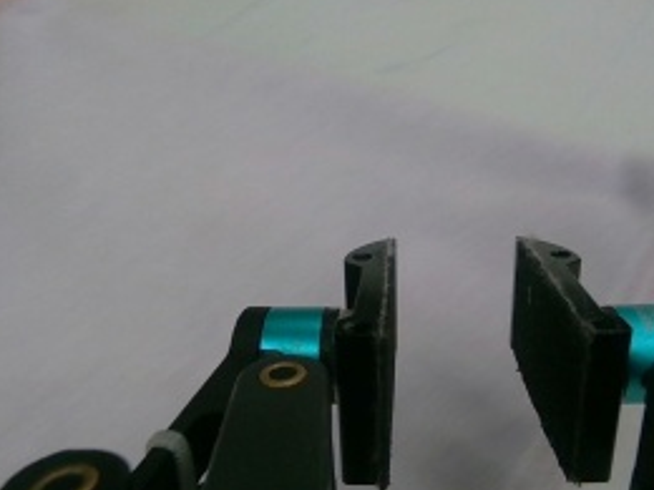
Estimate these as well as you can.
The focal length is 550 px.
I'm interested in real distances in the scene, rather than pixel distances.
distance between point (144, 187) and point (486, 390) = 16.6 cm
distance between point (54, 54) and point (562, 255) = 34.5 cm
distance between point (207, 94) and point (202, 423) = 22.7 cm
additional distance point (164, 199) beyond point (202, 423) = 15.9 cm
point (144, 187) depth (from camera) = 24.0 cm
